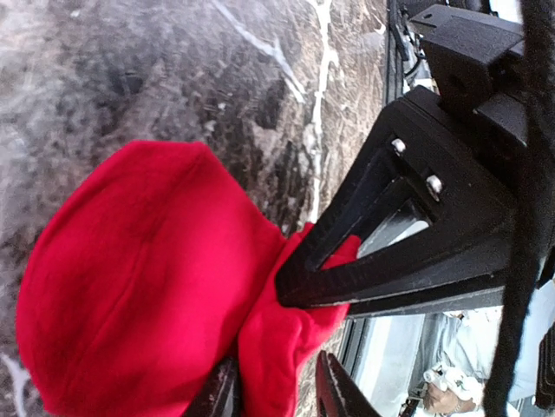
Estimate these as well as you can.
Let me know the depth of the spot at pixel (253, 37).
10 centimeters, roughly.

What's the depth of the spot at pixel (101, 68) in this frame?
Close to 6 centimeters.

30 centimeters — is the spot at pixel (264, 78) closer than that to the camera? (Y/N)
Y

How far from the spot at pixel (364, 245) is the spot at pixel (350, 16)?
The distance is about 19 centimeters.

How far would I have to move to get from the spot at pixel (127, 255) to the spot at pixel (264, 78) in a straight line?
They're about 8 centimeters apart.

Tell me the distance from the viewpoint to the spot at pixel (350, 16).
The camera is 19 centimeters from the spot at pixel (350, 16).

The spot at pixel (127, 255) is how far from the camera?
Estimated at 6 centimeters.

